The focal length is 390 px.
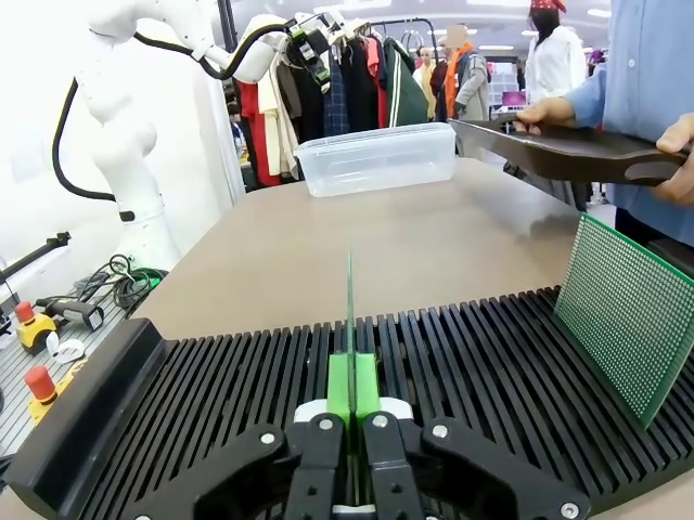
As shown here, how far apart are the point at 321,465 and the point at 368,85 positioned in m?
1.942

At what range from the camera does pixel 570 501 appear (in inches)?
2.60

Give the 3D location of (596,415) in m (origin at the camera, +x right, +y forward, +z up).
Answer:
(0.127, 0.161, -0.075)

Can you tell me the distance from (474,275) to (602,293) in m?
0.175

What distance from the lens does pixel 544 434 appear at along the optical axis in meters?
0.160

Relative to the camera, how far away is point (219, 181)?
201.3 cm

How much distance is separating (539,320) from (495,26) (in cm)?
785.3

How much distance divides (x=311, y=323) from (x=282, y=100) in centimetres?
182.2

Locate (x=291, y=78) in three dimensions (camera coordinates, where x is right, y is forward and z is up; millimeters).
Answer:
(-285, 1816, 962)

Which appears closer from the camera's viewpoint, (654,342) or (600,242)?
(654,342)

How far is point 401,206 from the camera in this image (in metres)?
0.630

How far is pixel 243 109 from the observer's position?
197.7cm

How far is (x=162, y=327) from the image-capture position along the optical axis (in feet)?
1.188

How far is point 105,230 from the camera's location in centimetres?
199.6

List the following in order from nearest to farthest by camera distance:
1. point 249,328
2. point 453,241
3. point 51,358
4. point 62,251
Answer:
point 249,328, point 453,241, point 51,358, point 62,251

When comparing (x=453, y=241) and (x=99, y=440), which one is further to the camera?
(x=453, y=241)

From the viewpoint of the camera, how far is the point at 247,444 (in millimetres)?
96

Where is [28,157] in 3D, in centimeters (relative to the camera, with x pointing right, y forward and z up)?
(-192.5, 172.9, 66.8)

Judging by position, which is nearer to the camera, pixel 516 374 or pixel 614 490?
pixel 614 490

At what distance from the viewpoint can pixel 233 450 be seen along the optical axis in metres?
0.094

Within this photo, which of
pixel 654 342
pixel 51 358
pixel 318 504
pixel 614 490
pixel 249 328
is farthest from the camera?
pixel 51 358

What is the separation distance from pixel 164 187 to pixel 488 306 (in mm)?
1956

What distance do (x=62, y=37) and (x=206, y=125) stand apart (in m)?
1.092
